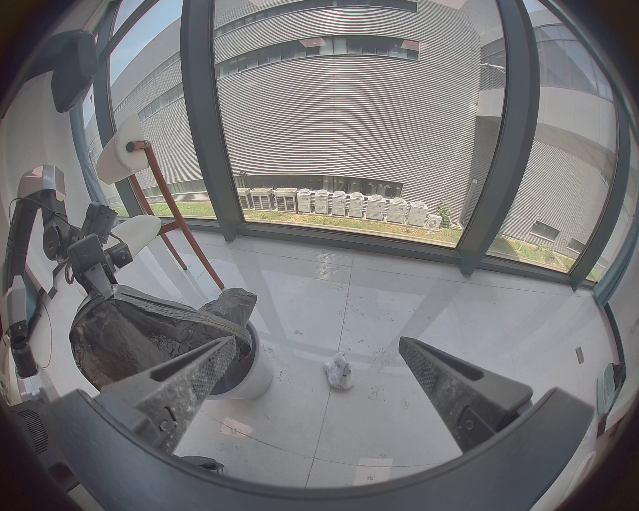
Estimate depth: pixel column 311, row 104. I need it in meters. Around 0.641 meters.
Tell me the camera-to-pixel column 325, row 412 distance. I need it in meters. Around 0.410 meters.
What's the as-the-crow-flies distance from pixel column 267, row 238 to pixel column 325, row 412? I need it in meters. Around 0.914 meters.
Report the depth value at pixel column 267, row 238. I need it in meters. Around 1.034 meters.
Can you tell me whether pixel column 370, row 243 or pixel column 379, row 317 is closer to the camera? Pixel column 379, row 317.
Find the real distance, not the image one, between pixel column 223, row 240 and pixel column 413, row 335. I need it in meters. Around 1.167 meters.
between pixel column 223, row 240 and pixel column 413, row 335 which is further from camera Pixel column 223, row 240.
